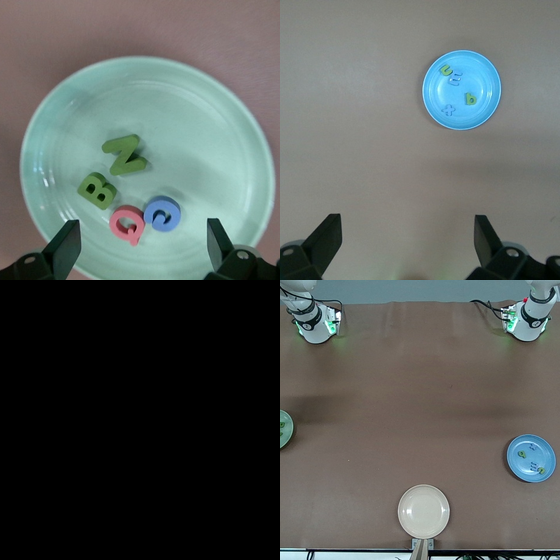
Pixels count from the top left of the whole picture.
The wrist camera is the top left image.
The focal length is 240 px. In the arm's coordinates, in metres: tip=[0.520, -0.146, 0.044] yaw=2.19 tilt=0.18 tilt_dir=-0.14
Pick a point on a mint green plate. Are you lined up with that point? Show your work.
Mint green plate: at (145, 114)
Going straight down, the gripper lands at: (151, 197)
Offset right in the image ≈ -0.004 m
Offset up in the image ≈ 0.072 m
Image right, in the arm's axes = (cos(yaw), sin(yaw)) = (cos(2.19), sin(2.19)) = (-0.580, 0.814)
Image up, in the arm's axes = (-sin(yaw), cos(yaw)) = (-0.814, -0.580)
Move = offset right × image right + offset up × image up = -0.004 × (-0.580, 0.814) + 0.072 × (-0.814, -0.580) = (-0.056, -0.045) m
New position = tip + move = (0.520, -0.146) + (-0.056, -0.045) = (0.464, -0.191) m
Distance to move = √((-0.056)² + (-0.045)²) = 0.072 m
Lined up (within 0.02 m)? 0.072 ≥ 0.02, so no
